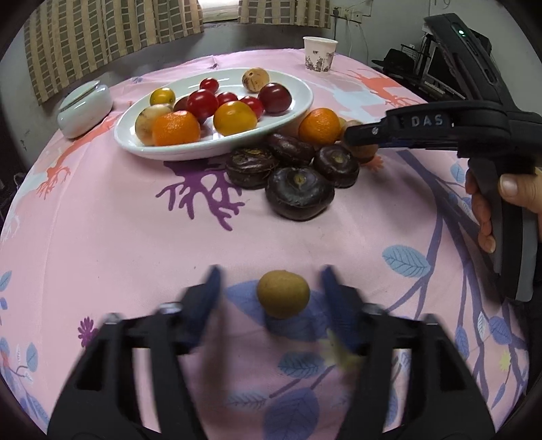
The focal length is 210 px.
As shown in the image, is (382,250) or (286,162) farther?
(286,162)

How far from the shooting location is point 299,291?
0.10m

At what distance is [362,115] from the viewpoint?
0.25m

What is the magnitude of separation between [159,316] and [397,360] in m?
0.13

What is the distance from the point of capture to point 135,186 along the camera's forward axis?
0.17 m

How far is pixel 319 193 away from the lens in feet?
0.47

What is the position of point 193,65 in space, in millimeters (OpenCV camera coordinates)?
(-203, -390, 412)

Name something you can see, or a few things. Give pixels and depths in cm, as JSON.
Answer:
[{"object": "small brown round fruit", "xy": [283, 293], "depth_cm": 9.3}, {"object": "plate", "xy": [297, 101], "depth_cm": 23.7}]

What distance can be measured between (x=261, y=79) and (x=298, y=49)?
0.41 metres

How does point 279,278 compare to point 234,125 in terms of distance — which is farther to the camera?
point 234,125

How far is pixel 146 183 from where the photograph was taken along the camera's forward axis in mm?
173

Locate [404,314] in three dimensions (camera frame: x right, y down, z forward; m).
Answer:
(0.089, 0.066, 0.106)

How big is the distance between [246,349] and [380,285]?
0.309ft

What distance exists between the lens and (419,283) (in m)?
0.12

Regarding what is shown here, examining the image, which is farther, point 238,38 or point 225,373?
point 238,38

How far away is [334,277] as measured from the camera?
101mm

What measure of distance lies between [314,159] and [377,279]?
0.11m

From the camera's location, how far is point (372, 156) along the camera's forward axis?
0.18m
